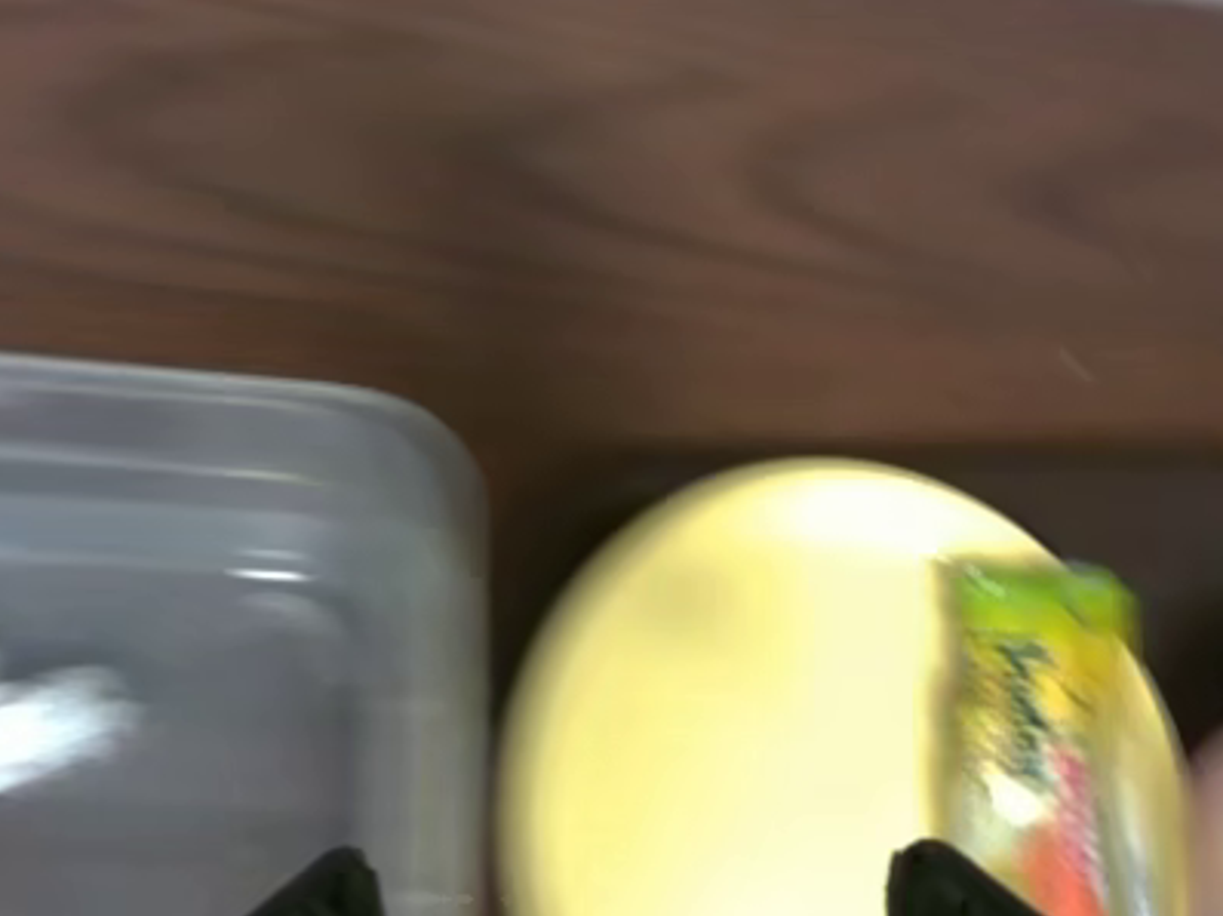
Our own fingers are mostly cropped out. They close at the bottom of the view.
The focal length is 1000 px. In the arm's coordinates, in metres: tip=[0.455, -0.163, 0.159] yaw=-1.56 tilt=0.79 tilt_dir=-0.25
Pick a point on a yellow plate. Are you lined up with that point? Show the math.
Yellow plate: pixel (723, 714)
Where the gripper would land if it went straight down: (453, 871)
Offset right in the image ≈ 0.070 m
Offset up in the image ≈ 0.040 m
Image right, in the arm's axes = (cos(yaw), sin(yaw)) = (cos(-1.56), sin(-1.56)) = (0.011, -1.000)
Image up, in the arm's axes = (-sin(yaw), cos(yaw)) = (1.000, 0.011)
Move = offset right × image right + offset up × image up = 0.070 × (0.011, -1.000) + 0.040 × (1.000, 0.011) = (0.041, -0.070) m
Goal = tip + move = (0.455, -0.163) + (0.041, -0.070) = (0.496, -0.233) m
Distance to move = √(0.041² + (-0.070)²) = 0.081 m
Lined up (within 0.02 m)? 0.081 ≥ 0.02, so no
